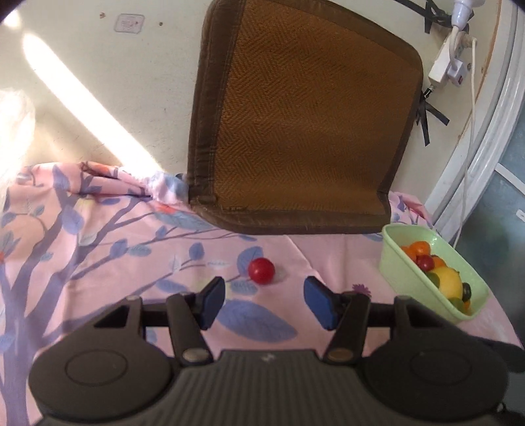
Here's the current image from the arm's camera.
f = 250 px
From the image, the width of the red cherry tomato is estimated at 2.6 centimetres.
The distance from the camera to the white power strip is 29.0 centimetres.
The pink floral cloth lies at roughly 19.5 centimetres from the camera.
